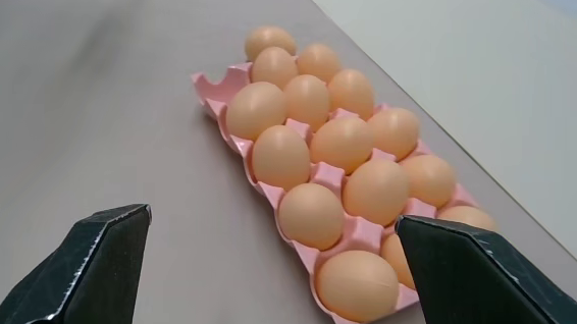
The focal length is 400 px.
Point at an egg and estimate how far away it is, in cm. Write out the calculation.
Location: (310, 213)
Edge pixels: (280, 205), (342, 224)
Size in pixels = sqrt((342 - 280)^2 + (224 - 205)^2) = 65 px
Real size ≈ 3.8 cm
Depth = focal length * real size / size in pixels = 400 * 3.8 / 65 = 23.4 cm
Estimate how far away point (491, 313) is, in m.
0.07
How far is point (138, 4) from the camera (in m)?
0.44
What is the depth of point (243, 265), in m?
0.25
